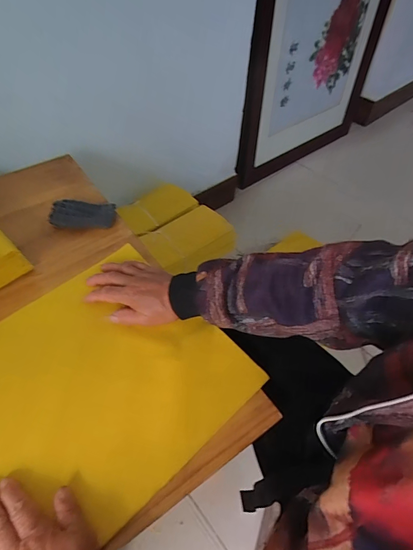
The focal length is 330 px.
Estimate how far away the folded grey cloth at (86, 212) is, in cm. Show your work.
Edge pixels: (49, 213), (116, 217)
Actual size ≈ 11.7 cm
Size in the image = √((116 - 49)² + (217 - 213)²) = 67 px
Depth = focal length × actual size / size in the image = 330 × 11.7 / 67 = 57.6 cm
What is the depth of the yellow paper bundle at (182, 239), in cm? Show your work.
Edge pixels: (156, 261), (230, 223)
Actual size ≈ 21.5 cm
Size in the image = √((230 - 156)² + (261 - 223)²) = 83 px
Depth = focal length × actual size / size in the image = 330 × 21.5 / 83 = 85.5 cm
